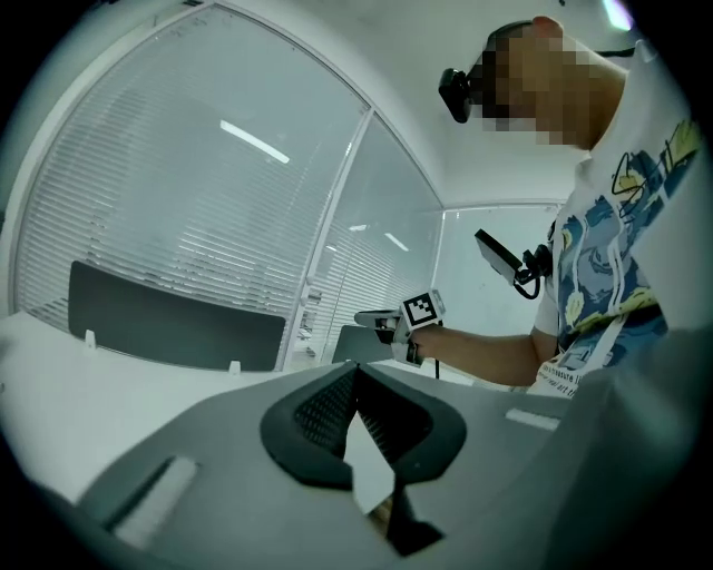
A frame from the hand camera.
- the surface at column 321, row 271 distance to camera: 747 mm
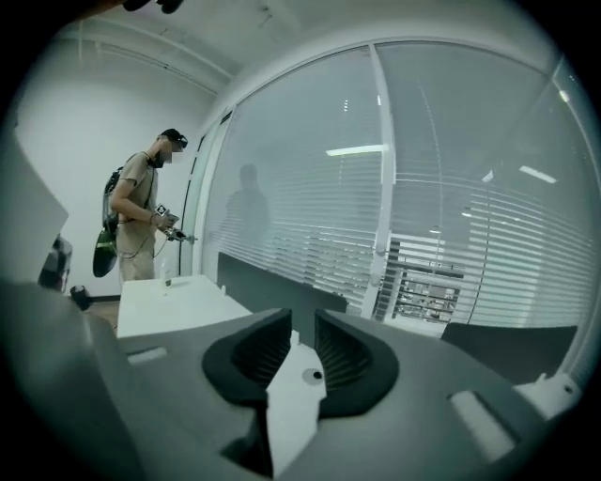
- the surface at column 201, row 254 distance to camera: 1019 mm
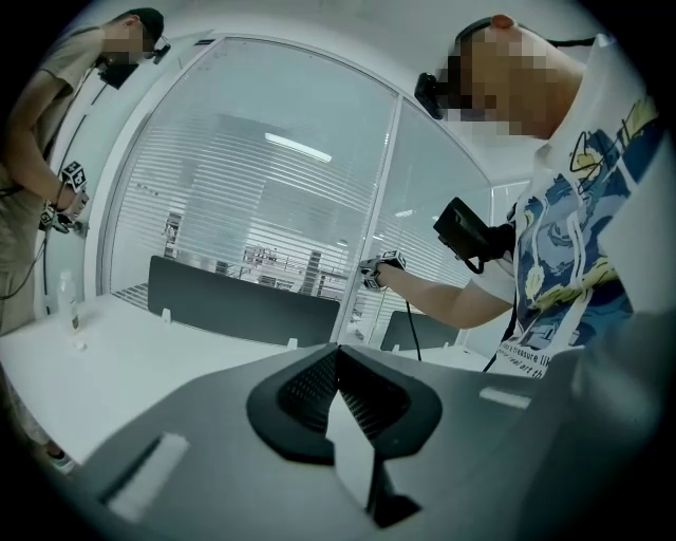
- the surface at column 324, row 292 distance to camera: 661 mm
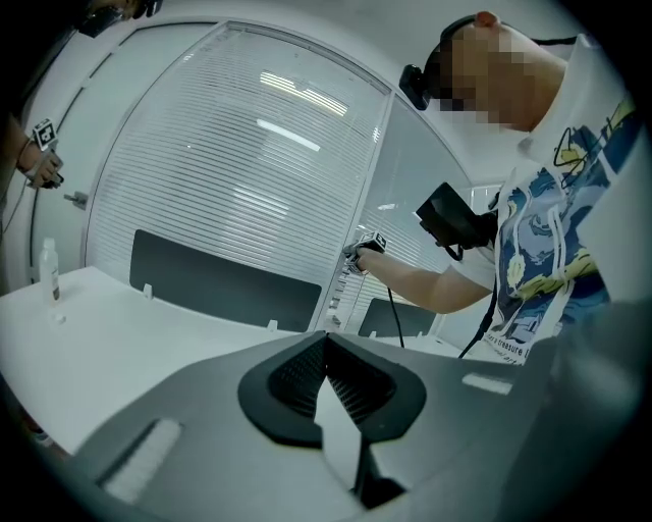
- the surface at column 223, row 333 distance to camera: 445 mm
